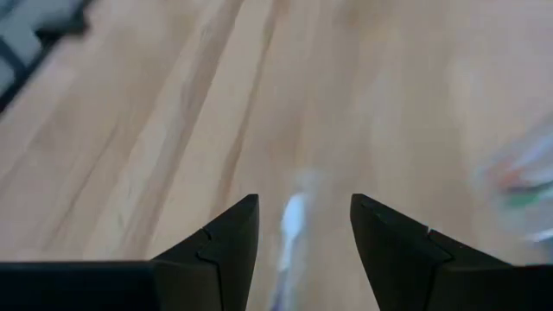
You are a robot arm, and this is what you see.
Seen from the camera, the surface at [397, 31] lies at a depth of 31.5 cm.
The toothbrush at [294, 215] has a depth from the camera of 21.3 cm.
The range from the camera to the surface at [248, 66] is 29.0 cm.
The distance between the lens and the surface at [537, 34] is 31.0 cm.
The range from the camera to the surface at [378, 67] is 28.8 cm.
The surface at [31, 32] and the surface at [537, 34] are 57.2 cm apart.
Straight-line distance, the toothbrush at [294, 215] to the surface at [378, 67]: 18.1 cm.
